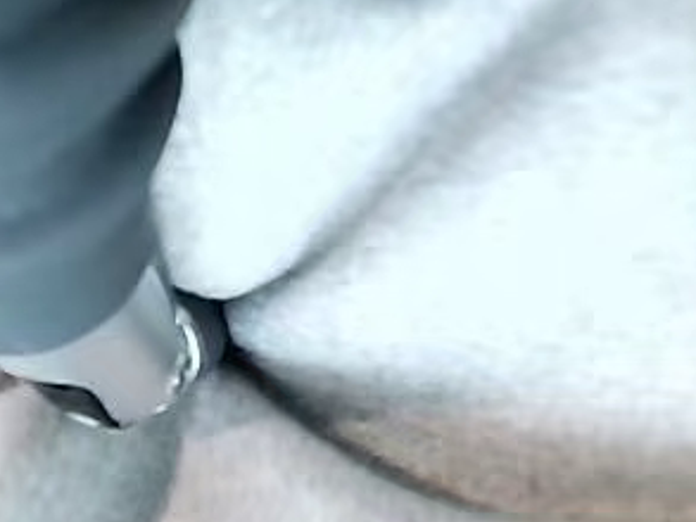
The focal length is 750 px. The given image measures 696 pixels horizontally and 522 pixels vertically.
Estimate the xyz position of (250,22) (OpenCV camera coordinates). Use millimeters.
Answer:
(-9, -22, 71)

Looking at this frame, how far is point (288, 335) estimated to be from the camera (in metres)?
0.088

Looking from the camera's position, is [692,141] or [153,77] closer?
[153,77]

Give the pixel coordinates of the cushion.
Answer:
(592, 430)

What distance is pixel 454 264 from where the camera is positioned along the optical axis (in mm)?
82

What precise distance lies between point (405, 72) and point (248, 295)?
0.030m

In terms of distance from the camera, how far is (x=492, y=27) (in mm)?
79

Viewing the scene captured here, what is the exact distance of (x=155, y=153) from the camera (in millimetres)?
62

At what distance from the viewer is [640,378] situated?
0.085m

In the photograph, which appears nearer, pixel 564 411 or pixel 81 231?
pixel 81 231

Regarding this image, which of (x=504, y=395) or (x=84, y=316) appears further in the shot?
(x=504, y=395)

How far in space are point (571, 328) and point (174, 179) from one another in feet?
0.143

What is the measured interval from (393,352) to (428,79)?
0.094 feet

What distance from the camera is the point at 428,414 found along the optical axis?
0.087 meters

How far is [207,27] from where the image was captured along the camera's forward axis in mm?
69

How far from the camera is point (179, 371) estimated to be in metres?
0.085

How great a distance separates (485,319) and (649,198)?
19mm

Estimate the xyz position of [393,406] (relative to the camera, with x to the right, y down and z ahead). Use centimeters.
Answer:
(0.5, 1.7, 8.8)
